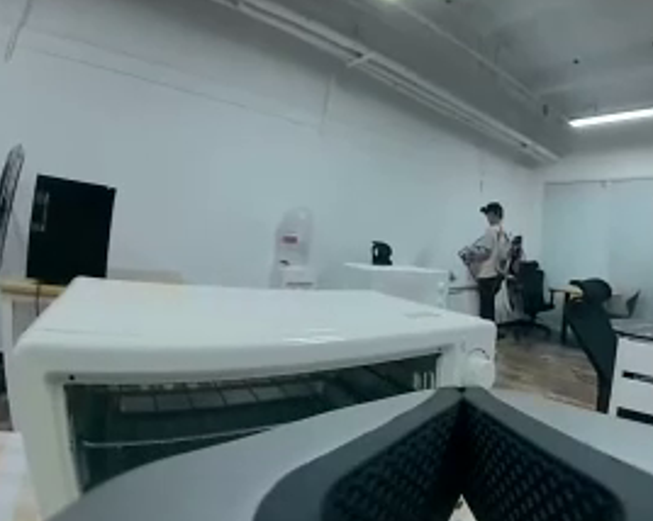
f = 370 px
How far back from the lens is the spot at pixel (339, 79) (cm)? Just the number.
339.5

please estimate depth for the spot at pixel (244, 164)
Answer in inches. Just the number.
122.8

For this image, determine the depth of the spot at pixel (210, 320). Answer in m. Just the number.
0.326

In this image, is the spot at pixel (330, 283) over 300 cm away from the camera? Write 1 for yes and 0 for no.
1

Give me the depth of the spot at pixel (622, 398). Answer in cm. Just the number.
93.8

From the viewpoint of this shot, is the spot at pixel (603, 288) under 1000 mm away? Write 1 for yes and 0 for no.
0

